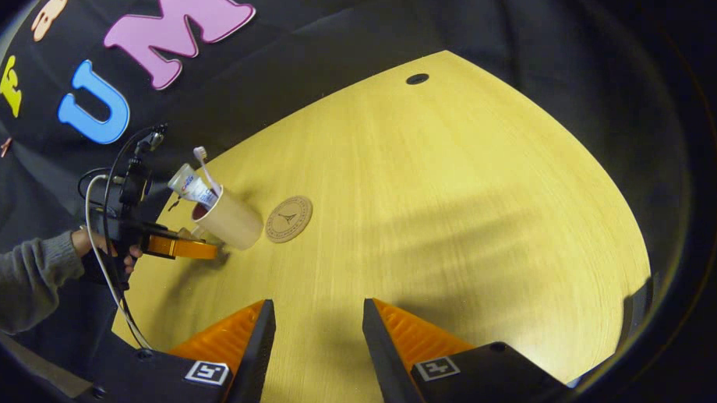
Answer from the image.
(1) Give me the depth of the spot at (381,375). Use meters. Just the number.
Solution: 0.091
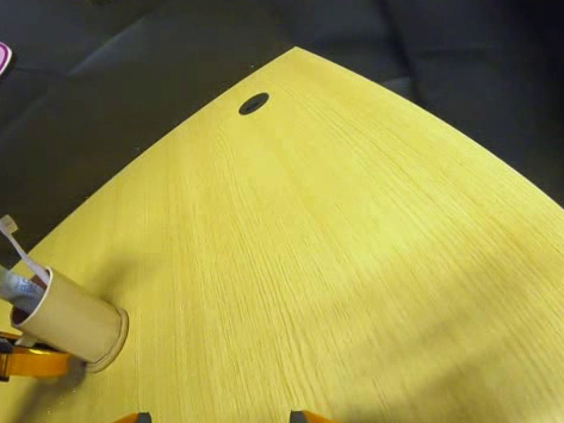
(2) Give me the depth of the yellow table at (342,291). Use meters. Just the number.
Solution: 0.249
